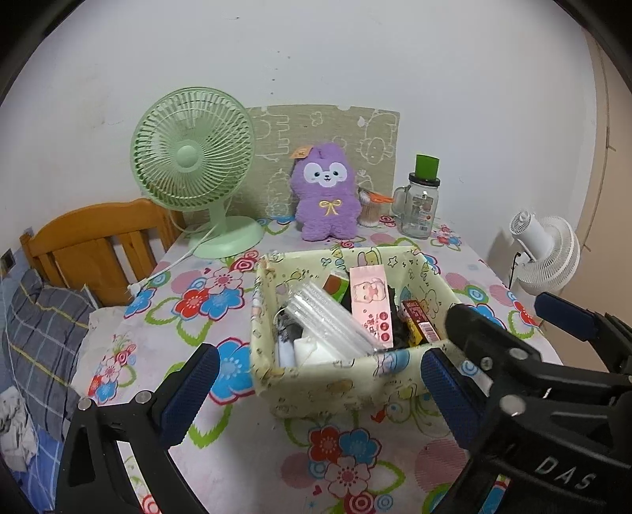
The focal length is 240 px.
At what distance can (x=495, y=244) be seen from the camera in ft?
2.373

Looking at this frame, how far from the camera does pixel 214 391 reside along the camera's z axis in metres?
0.231

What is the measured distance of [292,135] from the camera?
494 millimetres

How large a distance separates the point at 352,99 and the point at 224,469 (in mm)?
678

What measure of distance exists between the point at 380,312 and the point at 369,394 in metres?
0.087

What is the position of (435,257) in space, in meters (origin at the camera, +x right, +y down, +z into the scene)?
(0.241, -0.039, 0.460)

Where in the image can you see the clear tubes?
[328, 320]

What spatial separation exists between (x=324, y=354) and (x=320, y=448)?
0.095 m

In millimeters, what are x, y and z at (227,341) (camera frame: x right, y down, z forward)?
(-117, 84, 291)

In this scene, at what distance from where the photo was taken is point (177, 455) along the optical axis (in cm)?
16.3

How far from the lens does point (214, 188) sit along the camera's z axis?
0.350m

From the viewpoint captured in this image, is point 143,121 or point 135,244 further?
point 135,244

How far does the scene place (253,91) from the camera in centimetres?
41.7

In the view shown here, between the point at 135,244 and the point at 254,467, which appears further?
the point at 135,244

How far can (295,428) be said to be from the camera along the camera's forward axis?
20.4cm

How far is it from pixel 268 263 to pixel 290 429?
0.179 meters

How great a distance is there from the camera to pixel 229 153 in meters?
0.324

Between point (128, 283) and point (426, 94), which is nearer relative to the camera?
point (426, 94)
